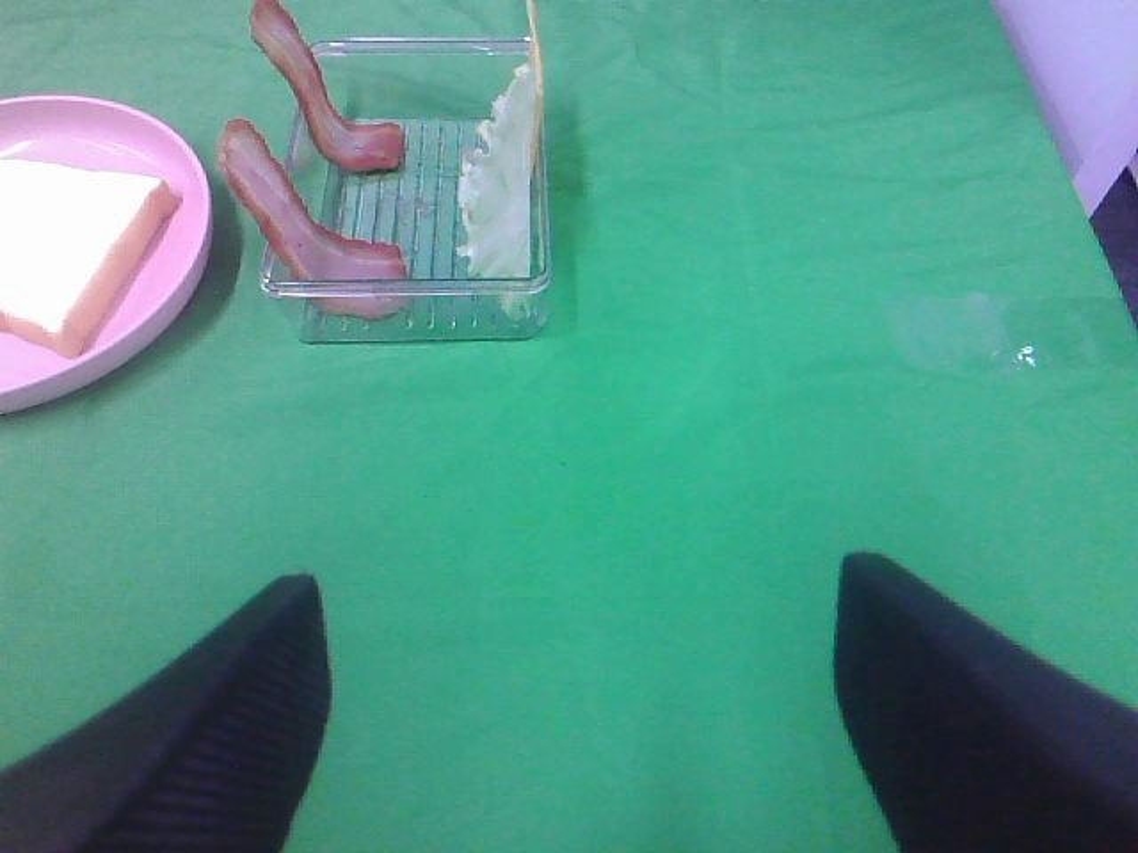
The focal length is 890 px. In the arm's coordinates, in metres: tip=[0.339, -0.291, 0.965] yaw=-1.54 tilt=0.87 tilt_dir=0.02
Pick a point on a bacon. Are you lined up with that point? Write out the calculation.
Bacon: pixel (294, 221)
Where the gripper would land, going straight down: (545, 790)
Error right in the image ≈ -0.122 m
Error up in the image ≈ 0.249 m
Image right, in the arm's axes = (cos(yaw), sin(yaw)) = (cos(-1.54), sin(-1.54)) = (0.031, -1.000)
Image up, in the arm's axes = (-sin(yaw), cos(yaw)) = (1.000, 0.031)
Move = error right · image right + error up · image up = -0.122 · (0.031, -1.000) + 0.249 · (1.000, 0.031) = (0.245, 0.130) m
Goal = tip + move = (0.339, -0.291) + (0.245, 0.130) = (0.584, -0.161) m
Distance to move = √(0.245² + 0.130²) = 0.277 m
Lined up (within 0.02 m)? 0.277 ≥ 0.02, so no
